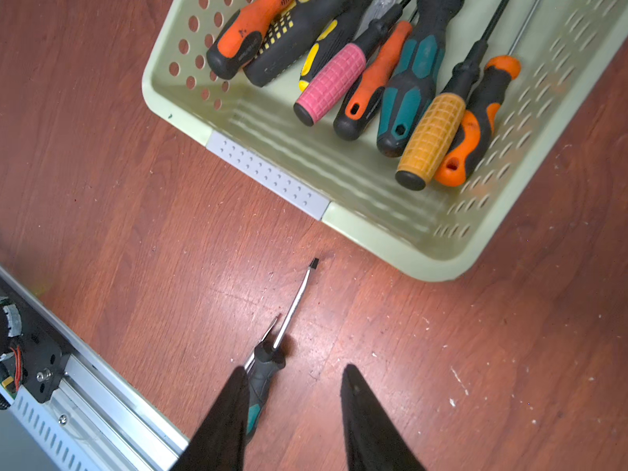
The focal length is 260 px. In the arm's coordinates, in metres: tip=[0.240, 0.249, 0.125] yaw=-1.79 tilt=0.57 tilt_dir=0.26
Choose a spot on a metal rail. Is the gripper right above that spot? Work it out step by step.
Metal rail: pixel (96, 403)
Going straight down, the gripper lands at: (344, 308)
Error right in the image ≈ -0.265 m
Error up in the image ≈ -0.114 m
Image right, in the arm's axes = (cos(yaw), sin(yaw)) = (cos(-1.79), sin(-1.79)) = (-0.217, -0.976)
Image up, in the arm's axes = (-sin(yaw), cos(yaw)) = (0.976, -0.217)
Move = error right × image right + error up × image up = -0.265 × (-0.217, -0.976) + (-0.114) × (0.976, -0.217) = (-0.054, 0.283) m
Goal = tip + move = (0.240, 0.249) + (-0.054, 0.283) = (0.186, 0.532) m
Distance to move = √((-0.054)² + 0.283²) = 0.288 m
Lined up (within 0.02 m)? 0.288 ≥ 0.02, so no
